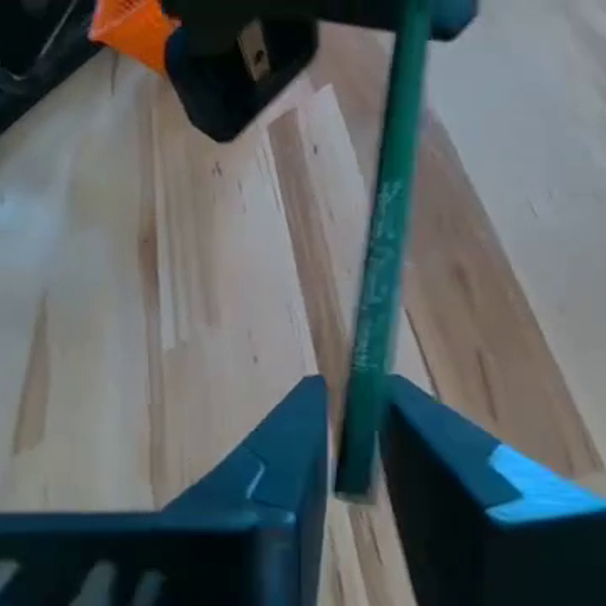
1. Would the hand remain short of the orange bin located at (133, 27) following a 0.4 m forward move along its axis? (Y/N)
N
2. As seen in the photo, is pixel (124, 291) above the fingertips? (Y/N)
Y.
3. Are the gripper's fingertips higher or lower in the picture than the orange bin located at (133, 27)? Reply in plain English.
The gripper's fingertips are lower in the picture.
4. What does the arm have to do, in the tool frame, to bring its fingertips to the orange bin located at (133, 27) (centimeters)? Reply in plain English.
The TCP reaches the orange bin located at (133, 27) after a tool-frame translation of 12.3 cm left, 9.9 cm up and 29.5 cm forward.
